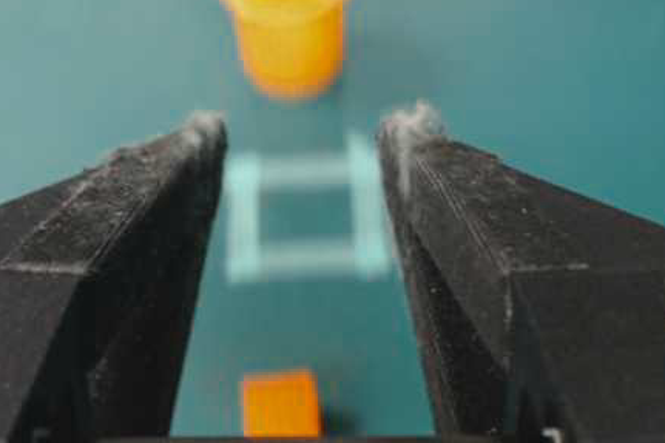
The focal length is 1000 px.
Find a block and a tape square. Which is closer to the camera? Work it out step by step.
Block: pixel (280, 403), depth ≈ 33.9 cm
Tape square: pixel (304, 216), depth ≈ 43.7 cm
Compare the depths: 33.9 < 43.7
Closer: block
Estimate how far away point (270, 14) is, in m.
0.440
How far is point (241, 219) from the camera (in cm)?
43.7
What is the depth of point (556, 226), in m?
0.102
